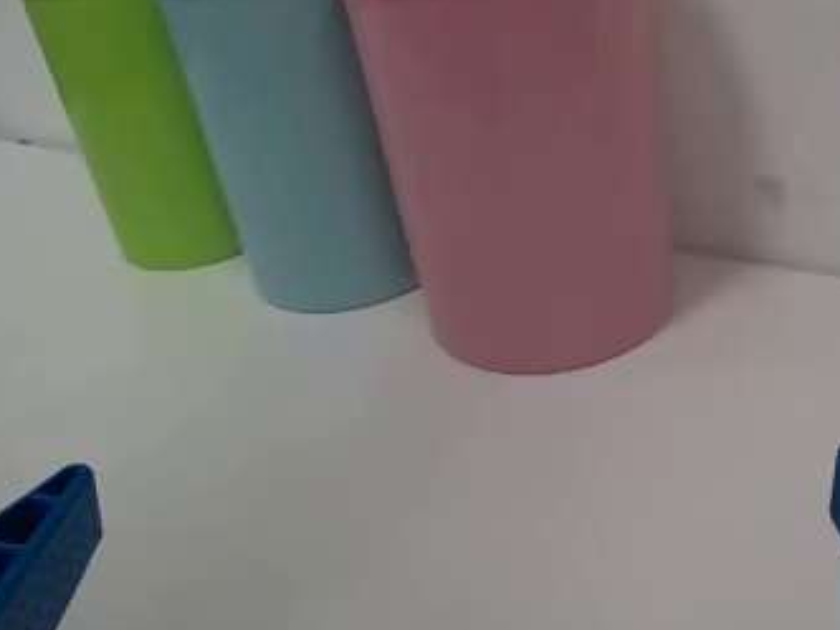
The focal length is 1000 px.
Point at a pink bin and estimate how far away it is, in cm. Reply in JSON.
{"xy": [514, 102], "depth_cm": 47.7}
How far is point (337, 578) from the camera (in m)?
0.433
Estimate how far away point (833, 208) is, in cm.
56.4
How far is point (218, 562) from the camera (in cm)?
45.5
